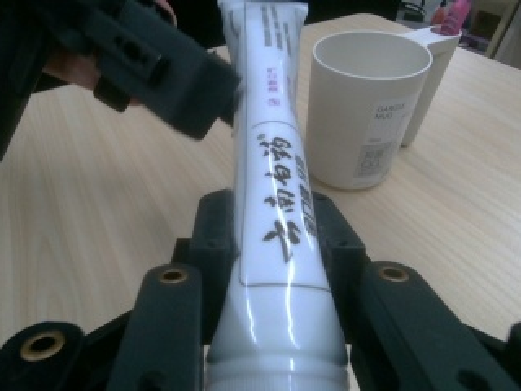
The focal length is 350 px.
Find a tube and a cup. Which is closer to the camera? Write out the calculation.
Tube: pixel (279, 339), depth ≈ 6.5 cm
Cup: pixel (372, 65), depth ≈ 26.1 cm
Comparison: 6.5 < 26.1
Answer: tube
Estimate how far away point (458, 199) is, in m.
0.263
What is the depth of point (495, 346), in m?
0.064
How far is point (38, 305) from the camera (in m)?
0.213
